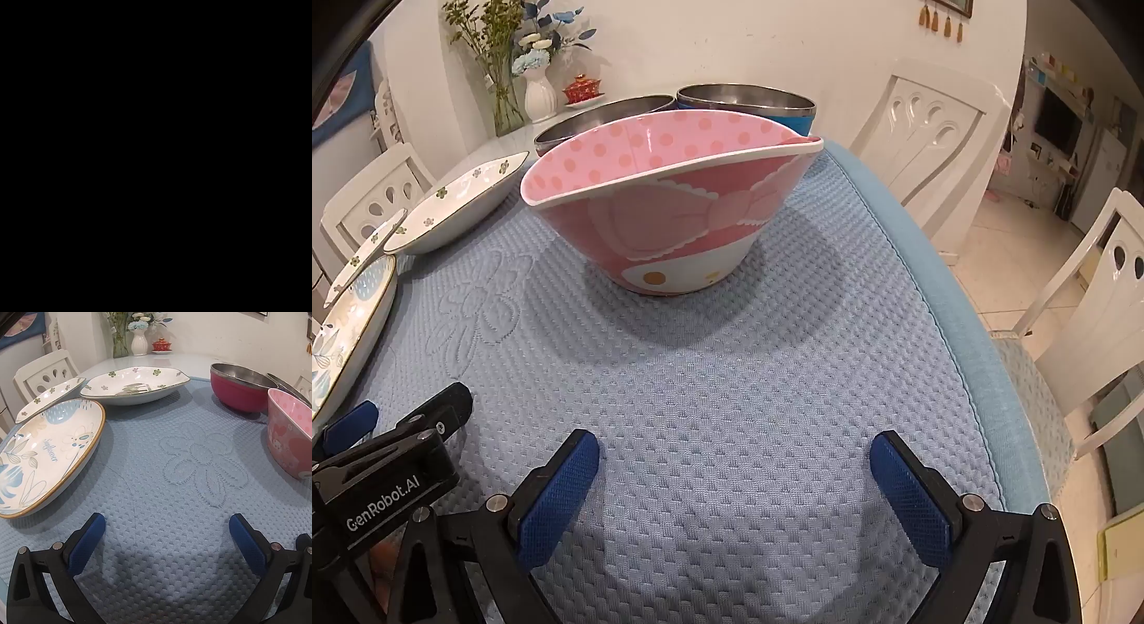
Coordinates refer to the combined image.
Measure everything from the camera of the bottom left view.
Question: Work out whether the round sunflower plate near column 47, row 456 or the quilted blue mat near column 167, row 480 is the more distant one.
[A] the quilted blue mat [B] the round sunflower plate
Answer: [B] the round sunflower plate

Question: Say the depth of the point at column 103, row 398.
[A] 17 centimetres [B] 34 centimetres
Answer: [A] 17 centimetres

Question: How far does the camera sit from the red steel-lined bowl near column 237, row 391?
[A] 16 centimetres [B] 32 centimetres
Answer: [A] 16 centimetres

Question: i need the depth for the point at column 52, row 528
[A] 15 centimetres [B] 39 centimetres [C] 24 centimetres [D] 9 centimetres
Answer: [D] 9 centimetres

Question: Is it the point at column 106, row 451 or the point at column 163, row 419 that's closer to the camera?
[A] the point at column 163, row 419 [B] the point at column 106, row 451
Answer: [B] the point at column 106, row 451

